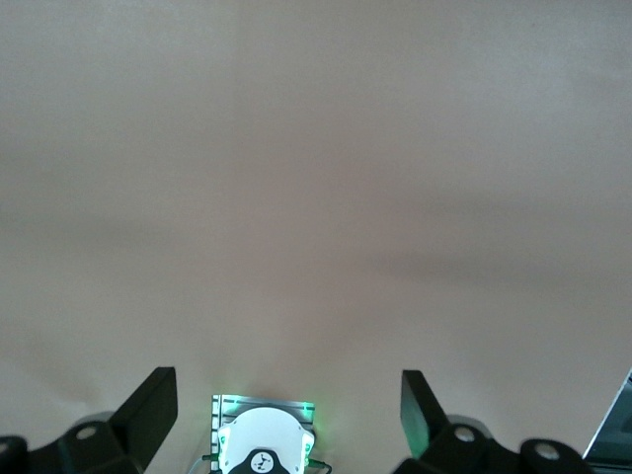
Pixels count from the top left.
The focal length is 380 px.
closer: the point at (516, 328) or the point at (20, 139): the point at (20, 139)
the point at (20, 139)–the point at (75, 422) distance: 54.5 centimeters
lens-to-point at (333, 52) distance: 50.4 centimeters
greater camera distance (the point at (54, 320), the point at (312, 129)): the point at (54, 320)
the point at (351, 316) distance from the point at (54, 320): 51.5 centimeters
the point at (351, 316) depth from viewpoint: 65.5 centimeters
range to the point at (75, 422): 74.5 centimeters
